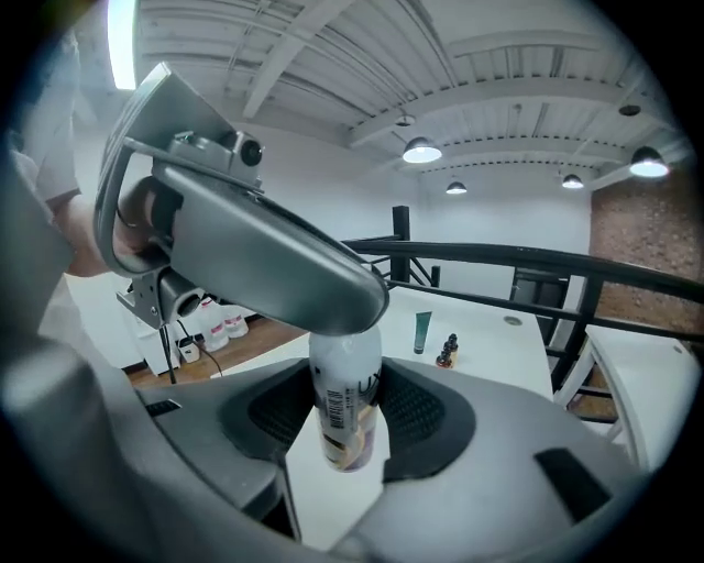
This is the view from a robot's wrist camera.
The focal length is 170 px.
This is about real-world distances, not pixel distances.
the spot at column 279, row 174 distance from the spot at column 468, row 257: 2.5 meters
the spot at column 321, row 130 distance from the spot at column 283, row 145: 0.9 meters
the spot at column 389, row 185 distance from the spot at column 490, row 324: 4.3 meters
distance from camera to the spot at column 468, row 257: 0.6 meters
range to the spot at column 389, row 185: 3.8 meters
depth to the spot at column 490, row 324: 0.4 meters
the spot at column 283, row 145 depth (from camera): 2.0 meters
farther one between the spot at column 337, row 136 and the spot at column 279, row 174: the spot at column 337, row 136
